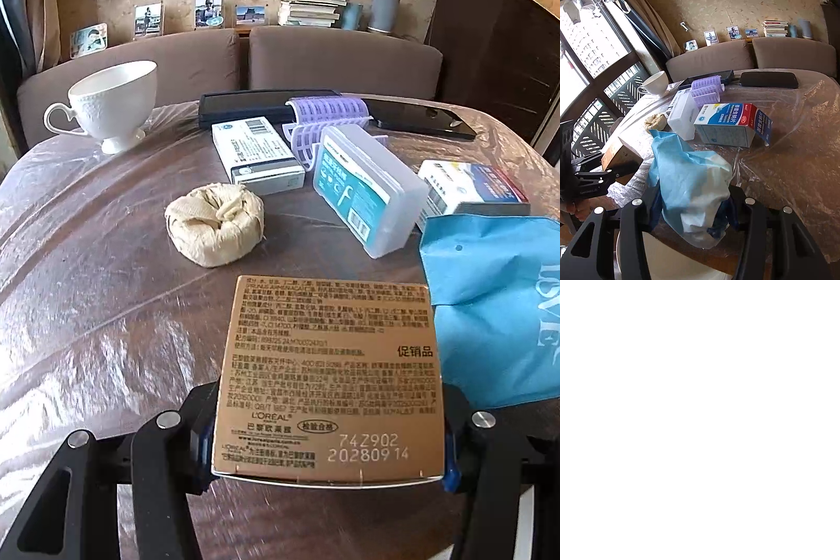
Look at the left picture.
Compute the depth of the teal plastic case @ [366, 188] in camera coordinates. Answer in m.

0.177 m.

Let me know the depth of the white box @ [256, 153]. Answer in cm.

23.3 cm.

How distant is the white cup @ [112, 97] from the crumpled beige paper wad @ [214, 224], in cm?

15.6 cm.

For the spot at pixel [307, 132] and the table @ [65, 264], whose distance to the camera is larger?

The spot at pixel [307, 132].

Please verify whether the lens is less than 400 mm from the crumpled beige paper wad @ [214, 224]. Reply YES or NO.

YES.

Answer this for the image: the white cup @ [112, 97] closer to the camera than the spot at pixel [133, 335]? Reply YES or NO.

NO.

